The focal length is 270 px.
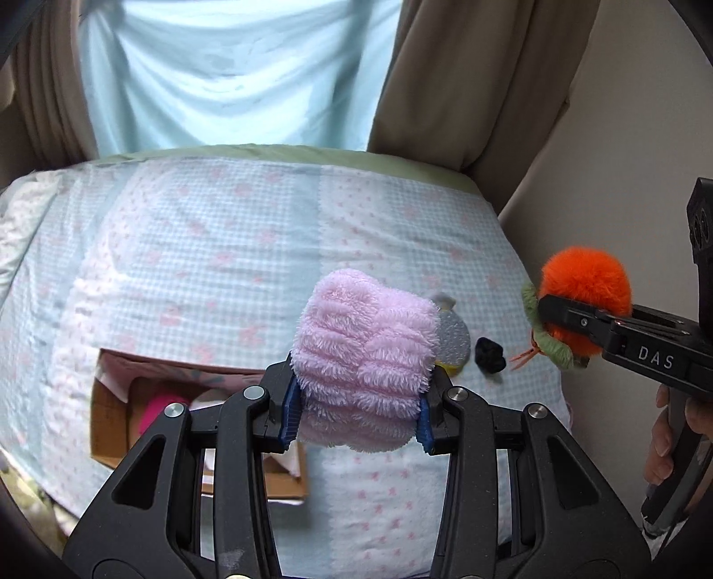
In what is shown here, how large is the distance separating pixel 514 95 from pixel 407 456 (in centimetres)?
93.2

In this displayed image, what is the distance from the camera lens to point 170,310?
412 mm

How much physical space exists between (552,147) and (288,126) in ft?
2.963

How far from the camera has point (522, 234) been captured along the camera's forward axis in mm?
806

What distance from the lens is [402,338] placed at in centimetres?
8.3

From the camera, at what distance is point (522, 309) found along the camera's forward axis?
1.864ft

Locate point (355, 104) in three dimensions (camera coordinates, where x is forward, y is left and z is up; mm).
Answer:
(836, 5, 595)

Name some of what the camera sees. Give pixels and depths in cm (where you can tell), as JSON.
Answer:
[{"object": "black scrunchie", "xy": [489, 354], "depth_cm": 44.8}, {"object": "glittery disc", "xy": [455, 340], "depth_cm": 46.1}, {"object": "pink fuzzy cloth", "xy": [363, 356], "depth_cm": 8.1}, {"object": "cardboard box", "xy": [108, 427]}, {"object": "bed", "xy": [222, 249], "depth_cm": 50.7}]

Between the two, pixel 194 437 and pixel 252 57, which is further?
pixel 252 57

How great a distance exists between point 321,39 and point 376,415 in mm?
961

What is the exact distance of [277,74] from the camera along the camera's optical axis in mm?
703

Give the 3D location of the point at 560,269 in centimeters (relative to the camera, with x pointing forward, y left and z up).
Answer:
(14.4, -13.2, 0.3)

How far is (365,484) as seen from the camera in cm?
31.9

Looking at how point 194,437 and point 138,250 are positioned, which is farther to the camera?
point 138,250

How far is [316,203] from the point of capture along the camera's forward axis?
0.624 metres

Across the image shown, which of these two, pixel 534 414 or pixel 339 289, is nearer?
pixel 534 414

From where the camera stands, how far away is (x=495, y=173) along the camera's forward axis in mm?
803

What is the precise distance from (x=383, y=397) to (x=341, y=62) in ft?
3.159
